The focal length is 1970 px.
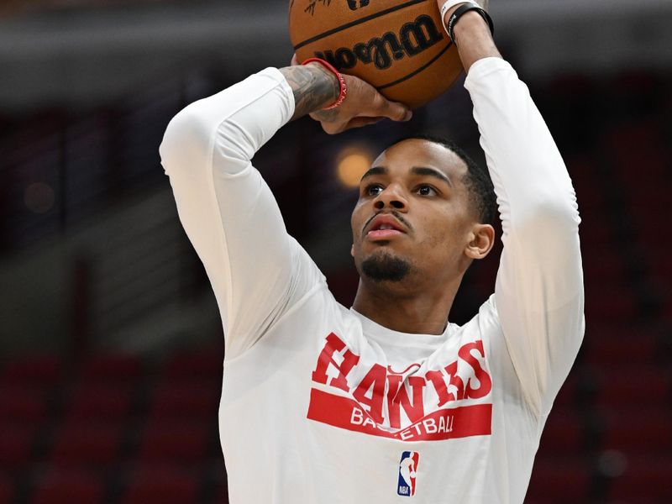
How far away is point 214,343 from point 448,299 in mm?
11385

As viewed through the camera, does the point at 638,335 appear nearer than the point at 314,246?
Yes

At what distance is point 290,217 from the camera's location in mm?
17437

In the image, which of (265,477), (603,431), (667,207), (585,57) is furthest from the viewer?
(585,57)

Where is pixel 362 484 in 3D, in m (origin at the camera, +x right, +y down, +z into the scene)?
(0.06, 0.49, 4.18)

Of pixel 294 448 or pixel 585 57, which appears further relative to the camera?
pixel 585 57

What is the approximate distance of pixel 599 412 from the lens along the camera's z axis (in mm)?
13156

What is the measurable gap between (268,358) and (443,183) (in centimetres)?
75

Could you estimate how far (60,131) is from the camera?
19.6 metres

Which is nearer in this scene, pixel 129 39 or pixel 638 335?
pixel 638 335

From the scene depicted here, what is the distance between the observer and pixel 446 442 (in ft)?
14.2

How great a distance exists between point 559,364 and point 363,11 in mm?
981

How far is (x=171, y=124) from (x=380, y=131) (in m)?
13.6

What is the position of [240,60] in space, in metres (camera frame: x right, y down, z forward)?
(-0.99, -1.98, 20.41)

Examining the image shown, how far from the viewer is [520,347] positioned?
177 inches

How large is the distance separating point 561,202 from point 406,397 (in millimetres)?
612

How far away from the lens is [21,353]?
18.0 meters

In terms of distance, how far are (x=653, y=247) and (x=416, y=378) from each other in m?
11.7

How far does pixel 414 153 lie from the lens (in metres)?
4.96

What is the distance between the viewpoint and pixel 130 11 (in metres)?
19.1

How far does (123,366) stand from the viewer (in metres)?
15.9

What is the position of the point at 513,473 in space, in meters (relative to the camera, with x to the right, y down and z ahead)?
(0.40, 0.50, 4.48)

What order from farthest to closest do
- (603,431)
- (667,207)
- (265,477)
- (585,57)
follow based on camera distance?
(585,57) → (667,207) → (603,431) → (265,477)
